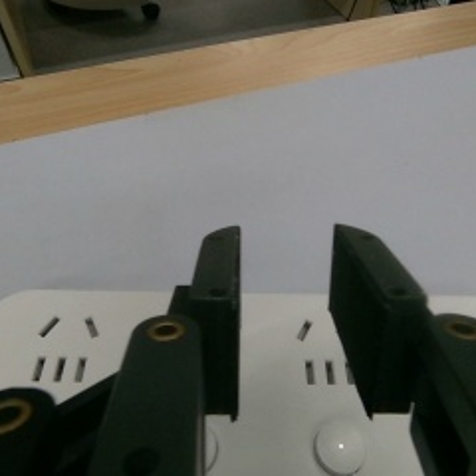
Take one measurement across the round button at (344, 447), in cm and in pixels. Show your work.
True size ~ 1.5 cm
Edges: (314, 447), (365, 447)
Size in pixels = 365 - 314 = 51 px
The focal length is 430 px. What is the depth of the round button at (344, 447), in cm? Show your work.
Distance from the camera = focal length * true size / size in pixels = 430 * 1.5 / 51 = 12.6 cm
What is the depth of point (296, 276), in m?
0.195
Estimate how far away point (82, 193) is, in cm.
21.9
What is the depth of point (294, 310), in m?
0.148
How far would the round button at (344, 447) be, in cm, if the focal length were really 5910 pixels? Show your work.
Distance from the camera = focal length * true size / size in pixels = 5910 * 1.5 / 51 = 173.8 cm
